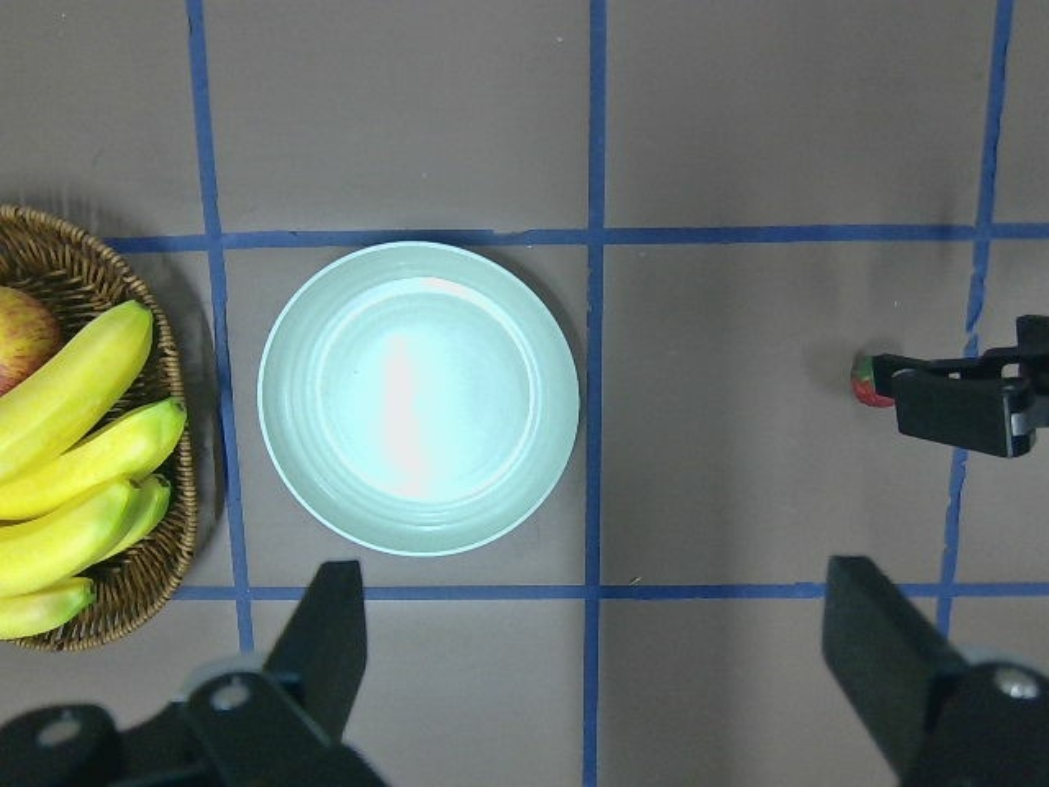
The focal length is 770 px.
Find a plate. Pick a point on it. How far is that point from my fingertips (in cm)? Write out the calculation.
Where the fingertips would meet: pixel (592, 576), depth ≈ 15.9 cm
Plate: pixel (420, 384), depth ≈ 49.1 cm
Ahead = object depth − fingertip depth = 49.1 − 15.9 = 33.2 cm
Right of the fingertips ≈ -8.7 cm
Down from the fingertips ≈ -4.2 cm
Straight-line distance = √(ahead² + right² + down²) = √(33.2² + (-8.7)² + (-4.2)²) = 34.6 cm
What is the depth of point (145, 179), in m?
0.47
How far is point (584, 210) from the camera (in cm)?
47.4
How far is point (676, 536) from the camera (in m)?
0.52
